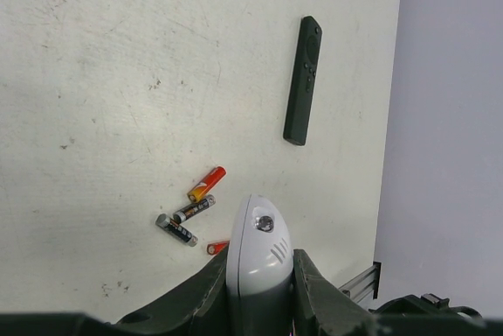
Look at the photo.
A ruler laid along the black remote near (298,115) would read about 6.0 in.
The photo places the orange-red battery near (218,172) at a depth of 12.2 in.
